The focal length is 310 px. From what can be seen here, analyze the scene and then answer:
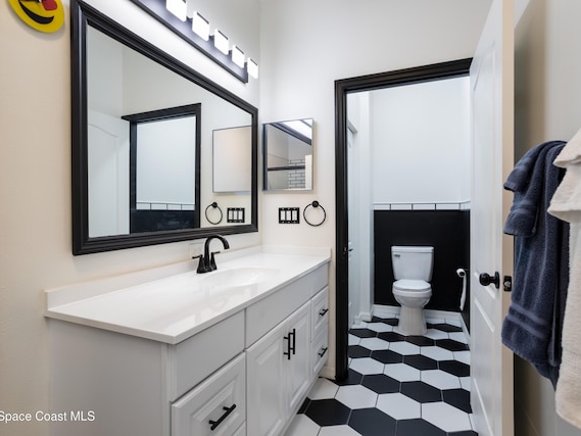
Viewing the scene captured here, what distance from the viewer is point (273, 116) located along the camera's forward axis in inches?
90.7

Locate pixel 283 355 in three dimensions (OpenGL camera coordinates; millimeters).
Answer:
(-34, -636, -1450)

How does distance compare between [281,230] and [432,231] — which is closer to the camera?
[281,230]

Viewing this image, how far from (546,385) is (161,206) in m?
1.69

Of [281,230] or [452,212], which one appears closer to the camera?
[281,230]

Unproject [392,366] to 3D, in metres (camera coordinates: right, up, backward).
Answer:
(0.74, -1.08, -2.31)

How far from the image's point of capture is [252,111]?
2.22 metres

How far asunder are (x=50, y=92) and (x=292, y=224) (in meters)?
1.55

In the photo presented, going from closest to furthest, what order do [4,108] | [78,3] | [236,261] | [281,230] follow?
[4,108], [78,3], [236,261], [281,230]

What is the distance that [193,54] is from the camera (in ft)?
5.44

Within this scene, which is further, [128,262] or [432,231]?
[432,231]

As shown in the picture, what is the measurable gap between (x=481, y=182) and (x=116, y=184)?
160 cm

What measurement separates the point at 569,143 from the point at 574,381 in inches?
19.1

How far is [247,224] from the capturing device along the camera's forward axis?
2165 mm

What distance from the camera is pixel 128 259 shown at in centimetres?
128

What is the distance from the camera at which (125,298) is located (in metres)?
1.12

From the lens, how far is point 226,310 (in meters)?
1.01

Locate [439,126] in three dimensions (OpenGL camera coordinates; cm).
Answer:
(155, 96, -332)

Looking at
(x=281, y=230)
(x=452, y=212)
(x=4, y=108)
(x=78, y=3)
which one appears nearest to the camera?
(x=4, y=108)

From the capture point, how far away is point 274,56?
229 cm

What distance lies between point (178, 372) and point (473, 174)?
5.59ft

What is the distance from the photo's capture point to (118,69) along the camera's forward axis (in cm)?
125

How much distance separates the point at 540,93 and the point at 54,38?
5.67 ft
